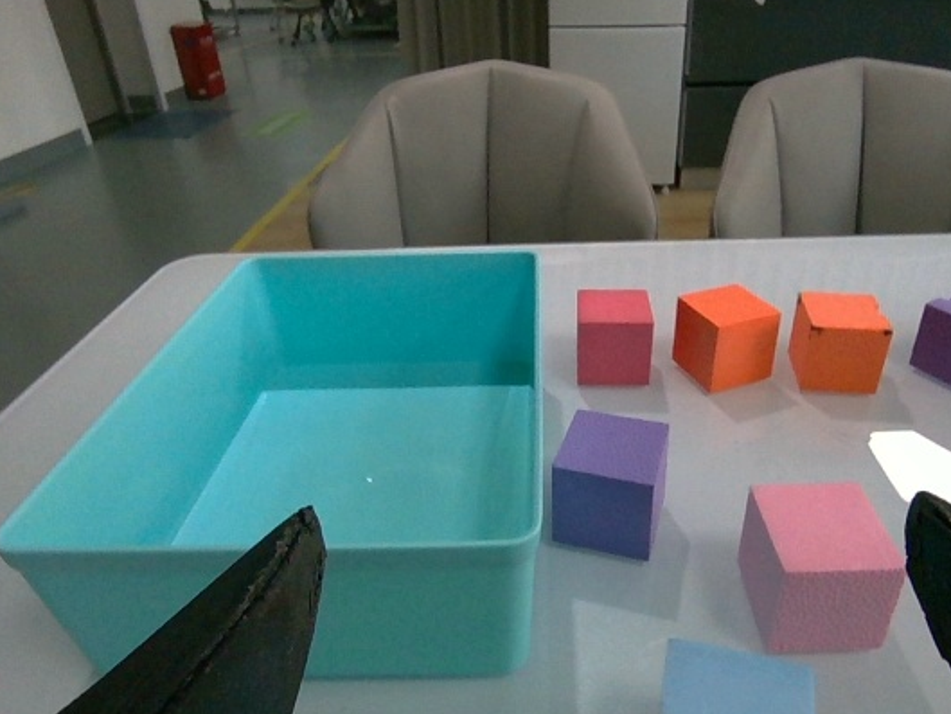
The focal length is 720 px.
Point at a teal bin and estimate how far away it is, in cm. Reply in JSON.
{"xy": [364, 389], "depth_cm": 57.8}
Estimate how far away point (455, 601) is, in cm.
31.5
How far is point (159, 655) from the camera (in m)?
0.071
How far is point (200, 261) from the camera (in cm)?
82.4
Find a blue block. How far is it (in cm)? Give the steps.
Position in the image: (736, 707)
Endpoints: (664, 705), (813, 705)
Apparent size = 813 − 664 = 149 px
Actual size ≈ 5.7 cm
Distance from the camera = focal length × actual size / apparent size = 720 × 5.7 / 149 = 27.5 cm
